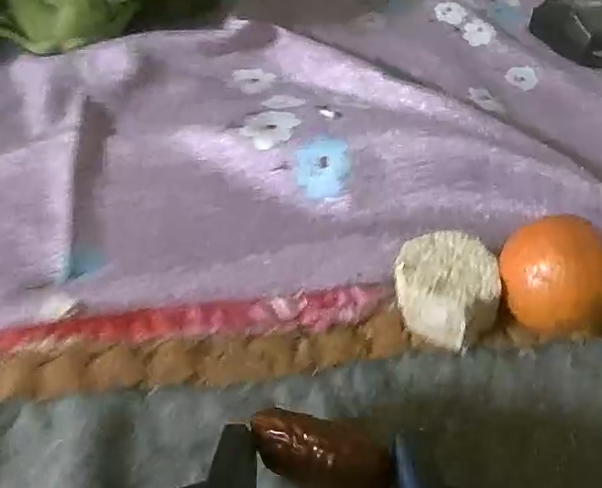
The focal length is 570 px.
Judging by depth only, is the surface at (232, 368) nearer to the viewer than the red date seen at (318, 468)?
A) No B) Yes
A
camera to the surface at (249, 433) distance pls
A) 5 centimetres B) 24 centimetres C) 3 centimetres D) 11 centimetres
D
What's farther from the viewpoint: the surface at (500, 22) or the surface at (495, 320)?
A) the surface at (500, 22) B) the surface at (495, 320)
A
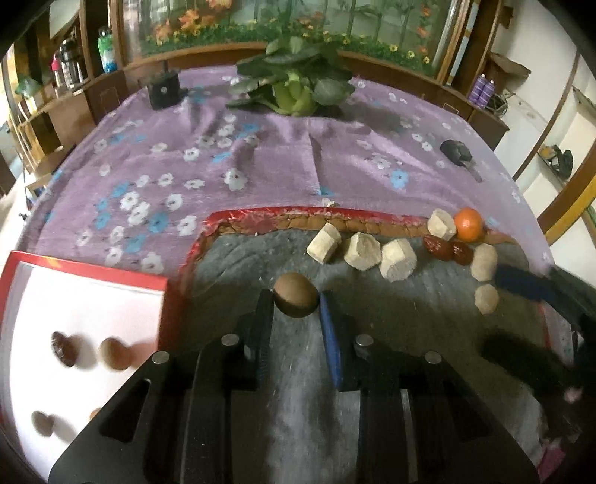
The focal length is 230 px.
Judging by depth only, is the round brown fruit seen at (295, 299) nearer to the viewer than the leafy potted plant seen at (298, 86)?
A) Yes B) No
A
camera to the surface at (446, 84) distance pls
A) 23 centimetres B) 200 centimetres C) 47 centimetres D) 97 centimetres
D
What's farther from the viewpoint: the grey felt mat seen at (428, 317) or the black box seen at (162, 89)?
A) the black box B) the grey felt mat
A
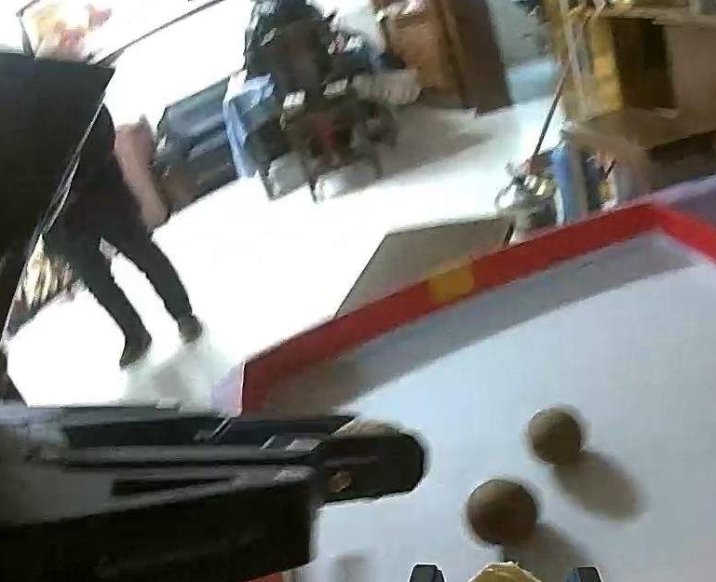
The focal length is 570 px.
Judging by depth only, is the surface at (196, 148) nearer to the viewer than the person seen at (127, 225)?
A) Yes B) No
B
camera to the surface at (571, 192) distance pls
A) 178 centimetres B) 297 centimetres
A
What's farther from the viewpoint: the surface at (462, 169) or the surface at (243, 100)?
A) the surface at (243, 100) B) the surface at (462, 169)
A
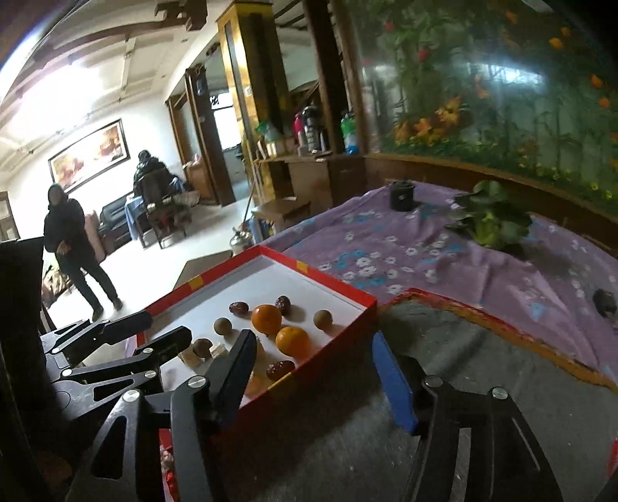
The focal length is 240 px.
Judging by depth only, is the grey mat seen at (483, 367) nearer to the viewer than the surface at (283, 312)?
A) No B) Yes
B
camera to the surface at (290, 431) distance pls
A) 32 centimetres B) 60 centimetres C) 112 centimetres D) 17 centimetres
D
What's farther from the viewpoint: the surface at (213, 191) or the surface at (260, 353)?
A) the surface at (260, 353) B) the surface at (213, 191)
B
